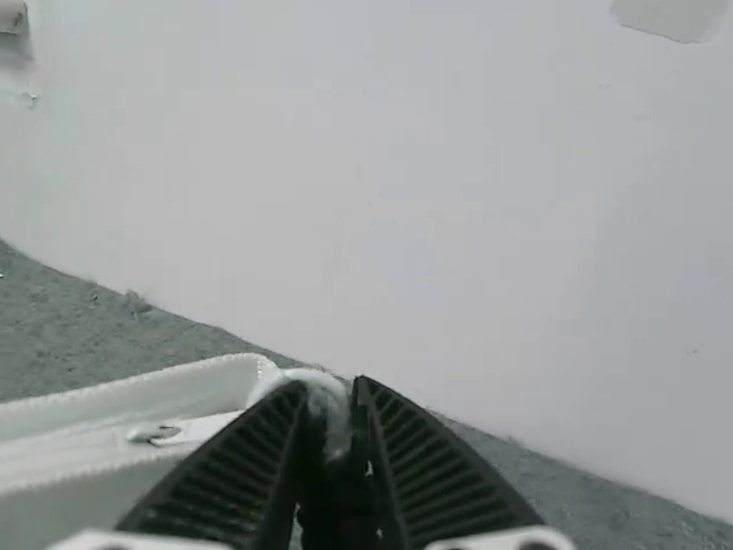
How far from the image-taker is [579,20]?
0.349m

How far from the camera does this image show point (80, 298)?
1.815 ft

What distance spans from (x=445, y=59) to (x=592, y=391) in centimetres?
28.2

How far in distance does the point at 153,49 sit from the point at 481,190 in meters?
0.300

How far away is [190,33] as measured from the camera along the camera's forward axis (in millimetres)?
438

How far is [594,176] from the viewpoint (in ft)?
1.224

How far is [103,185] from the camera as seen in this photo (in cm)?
52.3

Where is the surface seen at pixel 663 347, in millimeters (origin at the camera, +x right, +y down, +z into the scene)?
(222, 55, 392)

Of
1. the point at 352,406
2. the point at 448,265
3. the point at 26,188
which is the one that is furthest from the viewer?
the point at 26,188

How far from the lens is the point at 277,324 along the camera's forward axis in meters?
0.502

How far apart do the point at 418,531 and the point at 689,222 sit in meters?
0.361

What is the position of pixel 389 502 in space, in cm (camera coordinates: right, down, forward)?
(0.4, 3.8, 8.8)

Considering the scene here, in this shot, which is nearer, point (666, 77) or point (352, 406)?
point (352, 406)

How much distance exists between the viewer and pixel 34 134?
53.2 centimetres

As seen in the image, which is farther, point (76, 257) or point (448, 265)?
point (76, 257)

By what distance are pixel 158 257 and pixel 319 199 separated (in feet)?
0.616

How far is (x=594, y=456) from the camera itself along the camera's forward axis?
1.441 feet
